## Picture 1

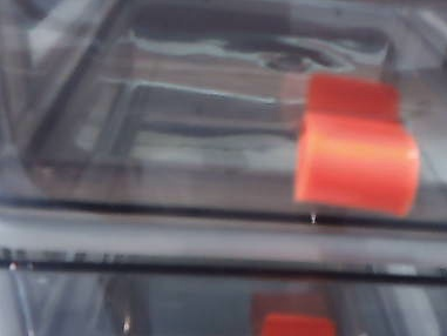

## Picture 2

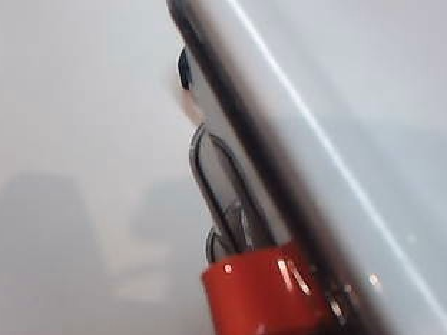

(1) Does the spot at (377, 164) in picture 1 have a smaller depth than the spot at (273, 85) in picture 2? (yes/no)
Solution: Yes
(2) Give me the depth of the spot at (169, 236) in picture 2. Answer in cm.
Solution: 26.9 cm
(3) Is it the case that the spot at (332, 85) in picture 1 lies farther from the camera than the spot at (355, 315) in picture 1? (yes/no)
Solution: No
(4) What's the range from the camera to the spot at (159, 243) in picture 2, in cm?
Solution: 26.7 cm
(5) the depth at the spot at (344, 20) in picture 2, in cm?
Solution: 10.5 cm
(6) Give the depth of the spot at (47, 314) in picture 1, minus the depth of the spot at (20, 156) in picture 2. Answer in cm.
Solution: -18.4 cm
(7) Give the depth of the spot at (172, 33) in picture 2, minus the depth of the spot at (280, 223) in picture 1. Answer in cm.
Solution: 23.6 cm
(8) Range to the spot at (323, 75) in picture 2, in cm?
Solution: 9.9 cm
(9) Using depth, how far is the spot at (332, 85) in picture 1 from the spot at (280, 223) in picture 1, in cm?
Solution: 2.8 cm
